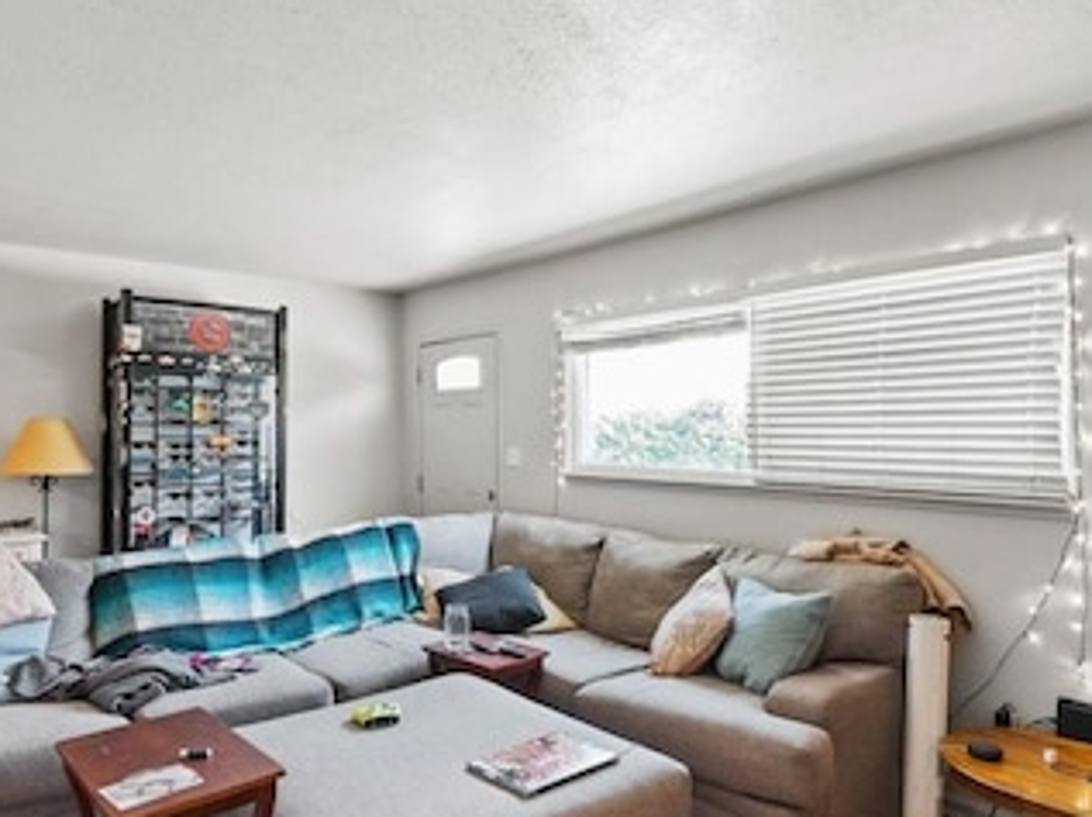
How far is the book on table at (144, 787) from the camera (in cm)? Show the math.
Edges: (105, 800), (194, 770)
Actual span ≈ 20.5 cm
Span in the image = √((194 - 105)² + (800 - 770)²) = 94 px
Focal length ≈ 780 px
Depth = focal length × actual span / span in the image = 780 × 20.5 / 94 = 170.1 cm
